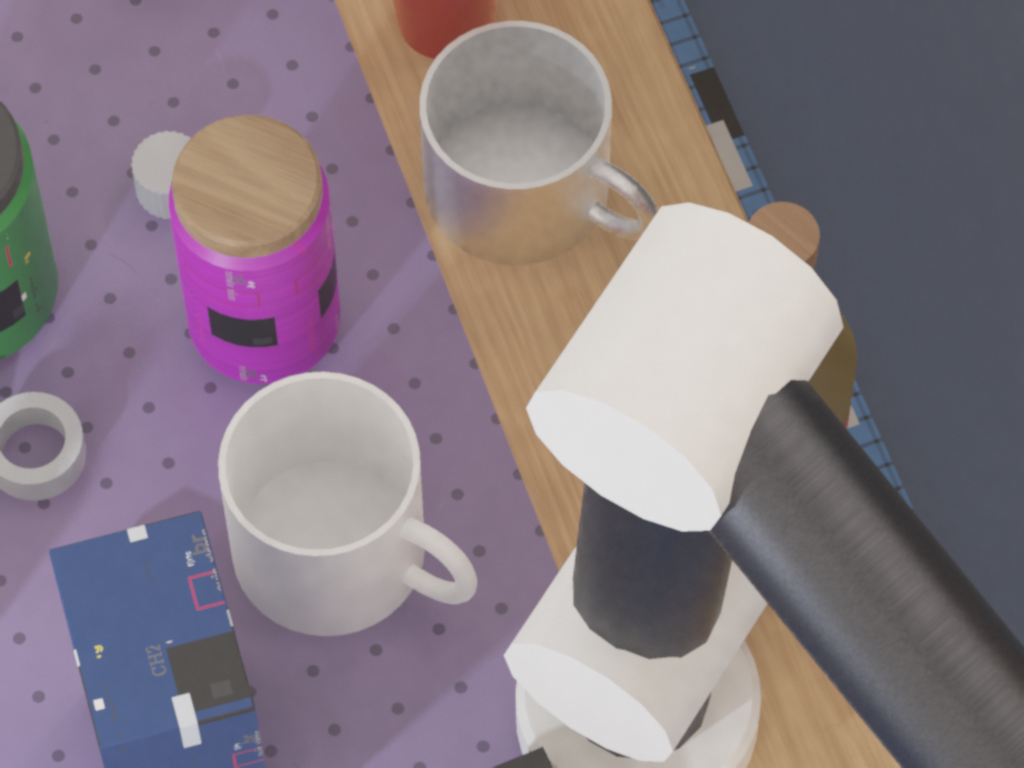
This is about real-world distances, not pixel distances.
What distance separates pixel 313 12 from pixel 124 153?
0.398ft

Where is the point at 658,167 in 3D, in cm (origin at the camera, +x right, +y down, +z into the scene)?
(7.2, -10.6, 214.0)

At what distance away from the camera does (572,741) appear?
197.3 centimetres

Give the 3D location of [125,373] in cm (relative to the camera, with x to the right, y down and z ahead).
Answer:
(-18.6, -0.5, 209.2)

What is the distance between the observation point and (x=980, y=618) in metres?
1.639

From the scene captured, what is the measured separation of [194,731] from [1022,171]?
73.9 centimetres

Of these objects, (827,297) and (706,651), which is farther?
(706,651)

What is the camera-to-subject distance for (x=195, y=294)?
2.022m

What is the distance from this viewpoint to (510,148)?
2140mm

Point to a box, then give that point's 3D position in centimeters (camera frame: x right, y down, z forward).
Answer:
(158, 648), at (-15.0, 11.2, 184.8)

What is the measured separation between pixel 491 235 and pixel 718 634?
29.7 centimetres

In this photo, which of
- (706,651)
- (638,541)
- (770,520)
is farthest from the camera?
(706,651)

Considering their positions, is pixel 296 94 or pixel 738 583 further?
pixel 296 94

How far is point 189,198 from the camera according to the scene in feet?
6.455

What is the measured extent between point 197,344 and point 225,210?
0.133m

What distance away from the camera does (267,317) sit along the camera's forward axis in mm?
2019

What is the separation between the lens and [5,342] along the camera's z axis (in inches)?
81.76

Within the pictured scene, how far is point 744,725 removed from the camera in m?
1.976
